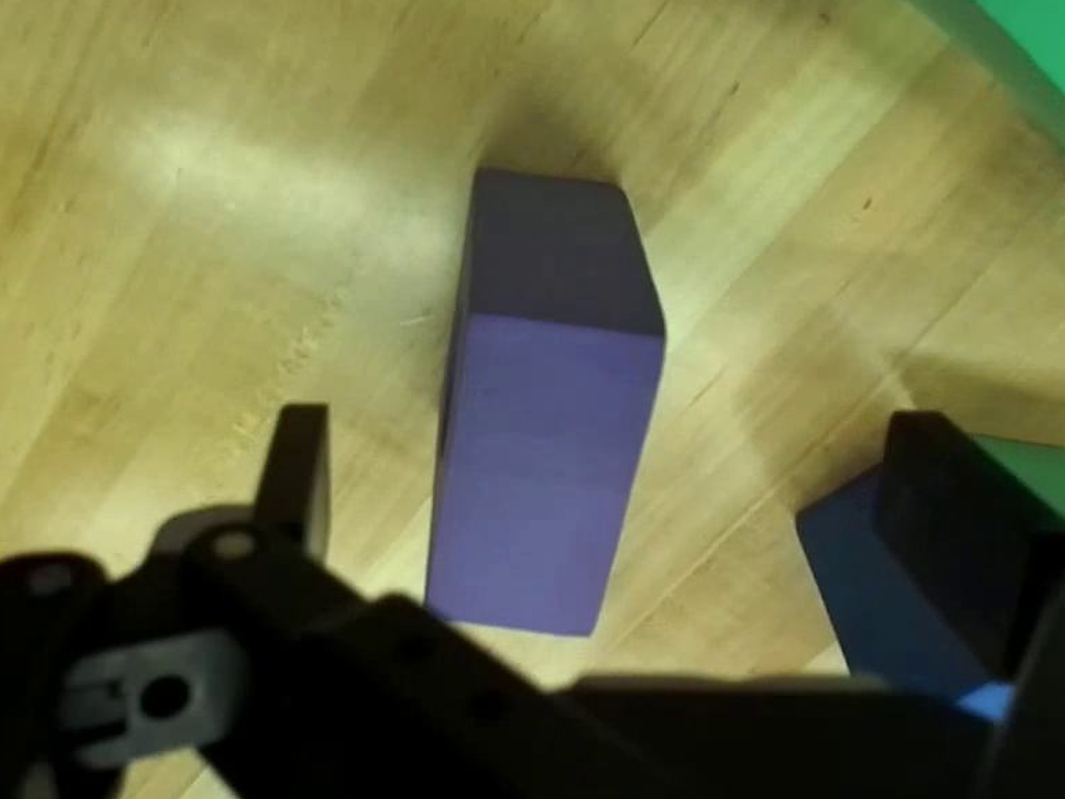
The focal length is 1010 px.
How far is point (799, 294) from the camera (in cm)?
25.6
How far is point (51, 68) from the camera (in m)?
0.241
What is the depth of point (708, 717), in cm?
9.1
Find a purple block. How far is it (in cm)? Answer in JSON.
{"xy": [559, 323], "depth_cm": 17.8}
